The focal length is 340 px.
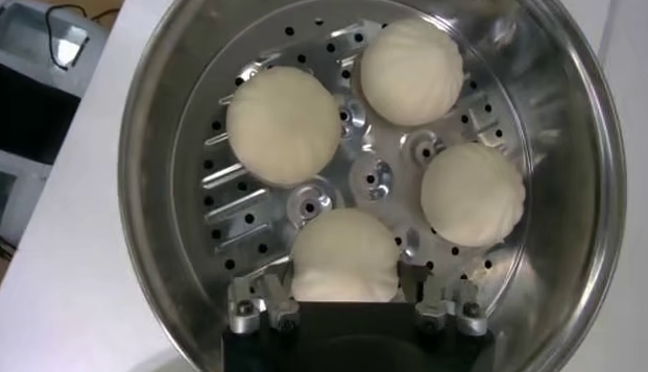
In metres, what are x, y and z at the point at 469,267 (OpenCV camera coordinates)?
(0.113, 0.064, 0.263)

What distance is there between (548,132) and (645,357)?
365mm

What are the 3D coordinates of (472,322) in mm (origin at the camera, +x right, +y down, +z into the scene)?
(63, 58, 142)

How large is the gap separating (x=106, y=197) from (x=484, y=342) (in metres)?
0.37

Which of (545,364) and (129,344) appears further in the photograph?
(129,344)

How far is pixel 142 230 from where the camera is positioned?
0.555 ft

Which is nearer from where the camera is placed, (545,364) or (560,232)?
(545,364)

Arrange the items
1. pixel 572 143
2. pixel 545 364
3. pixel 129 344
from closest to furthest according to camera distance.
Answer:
pixel 545 364 → pixel 572 143 → pixel 129 344

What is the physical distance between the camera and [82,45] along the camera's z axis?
877mm

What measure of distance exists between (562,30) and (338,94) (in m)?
0.15

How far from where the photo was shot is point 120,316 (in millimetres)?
355

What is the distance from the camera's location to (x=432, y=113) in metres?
0.24

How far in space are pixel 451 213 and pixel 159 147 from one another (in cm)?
19.3

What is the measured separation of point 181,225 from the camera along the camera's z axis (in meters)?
0.22

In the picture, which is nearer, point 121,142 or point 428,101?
point 121,142

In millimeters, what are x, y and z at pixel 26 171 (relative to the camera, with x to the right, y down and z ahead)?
(-676, -33, 784)

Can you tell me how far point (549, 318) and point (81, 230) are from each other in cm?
41.8

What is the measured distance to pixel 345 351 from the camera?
0.425 feet

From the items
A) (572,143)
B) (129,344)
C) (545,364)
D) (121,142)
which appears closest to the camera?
(121,142)

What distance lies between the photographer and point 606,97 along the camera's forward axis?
0.693ft

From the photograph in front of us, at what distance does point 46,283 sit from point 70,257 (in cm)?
3.3

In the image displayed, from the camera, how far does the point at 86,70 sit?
34.44 inches

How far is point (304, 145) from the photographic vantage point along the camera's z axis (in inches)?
8.26
